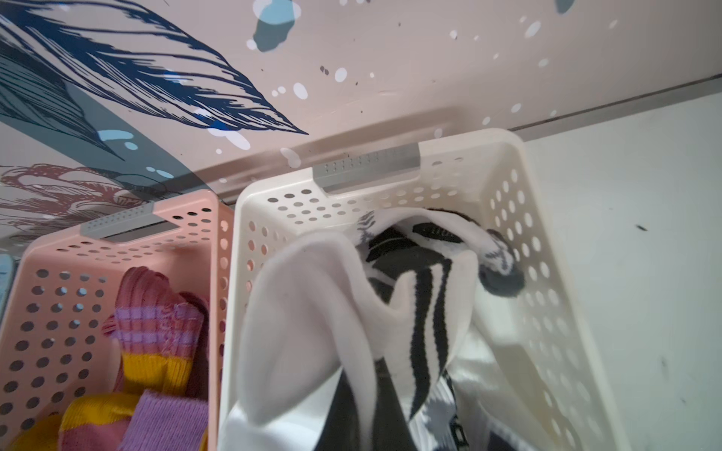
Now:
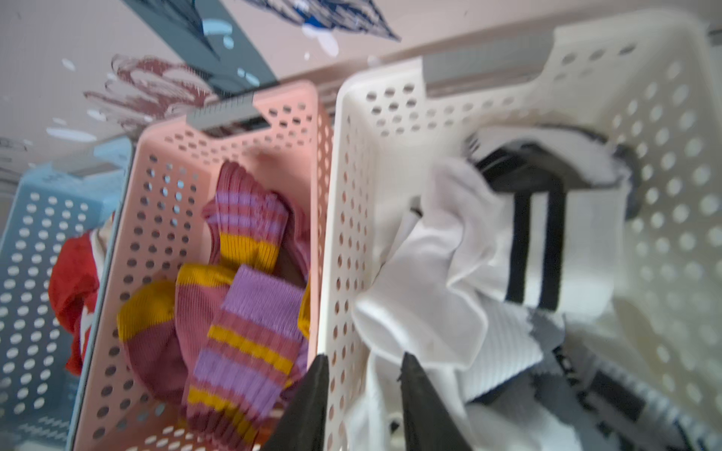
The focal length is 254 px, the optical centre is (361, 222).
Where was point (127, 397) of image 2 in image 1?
out of view
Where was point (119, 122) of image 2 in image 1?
[11, 223]
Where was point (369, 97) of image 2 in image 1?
[271, 200]
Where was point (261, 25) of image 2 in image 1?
[164, 130]
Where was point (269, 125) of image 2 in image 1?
[177, 227]
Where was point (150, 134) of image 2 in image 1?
[38, 248]
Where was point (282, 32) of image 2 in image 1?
[188, 134]
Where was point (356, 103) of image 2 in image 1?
[259, 206]
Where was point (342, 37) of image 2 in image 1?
[250, 134]
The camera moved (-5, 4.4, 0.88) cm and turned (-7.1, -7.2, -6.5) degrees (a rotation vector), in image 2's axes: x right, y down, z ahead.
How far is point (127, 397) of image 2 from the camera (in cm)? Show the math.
Same point in image 1: out of view, so can't triangulate
Estimated depth ≈ 23.4 cm
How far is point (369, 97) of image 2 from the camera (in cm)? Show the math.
Same point in image 1: (271, 200)
Lens distortion: small, but non-square pixels can throw off triangulation
Estimated depth ≈ 20.4 cm
